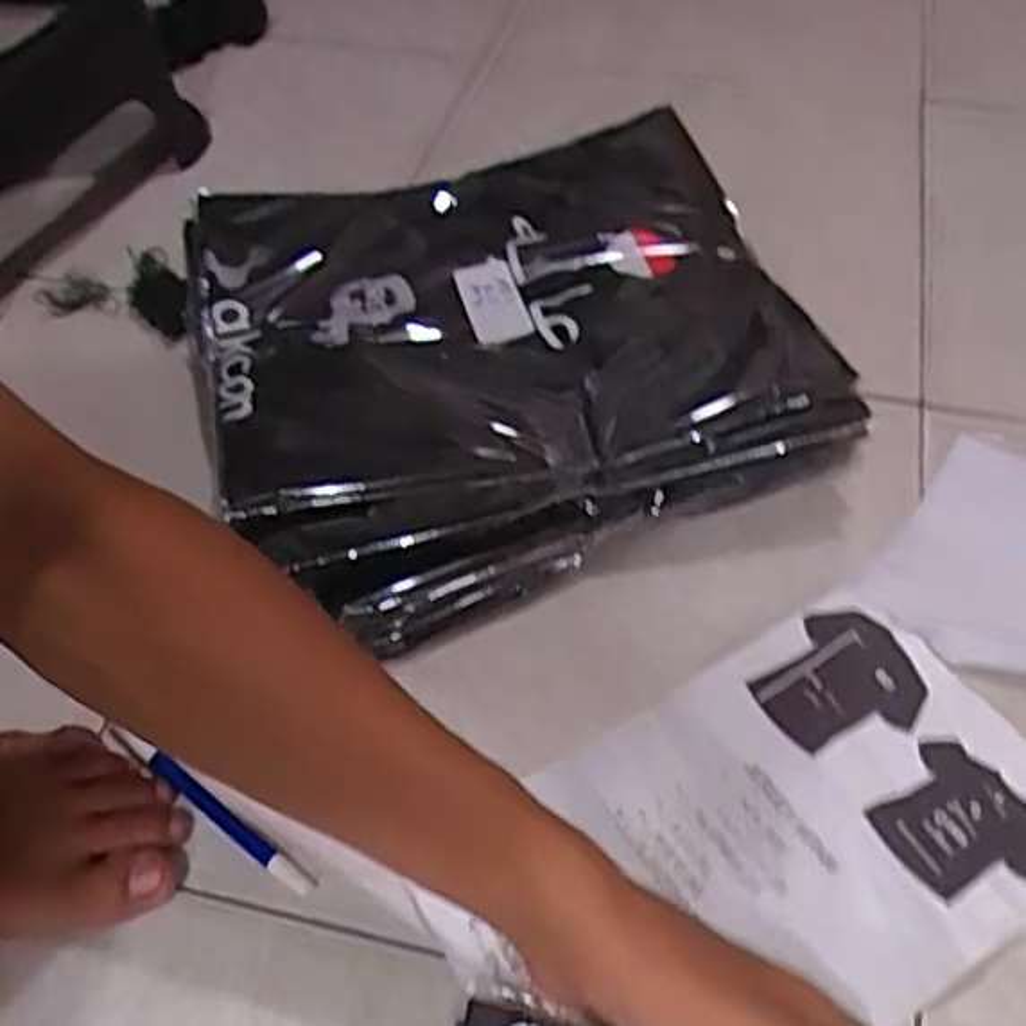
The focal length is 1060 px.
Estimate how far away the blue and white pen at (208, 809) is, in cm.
50.9
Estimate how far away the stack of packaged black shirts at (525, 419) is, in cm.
64.3
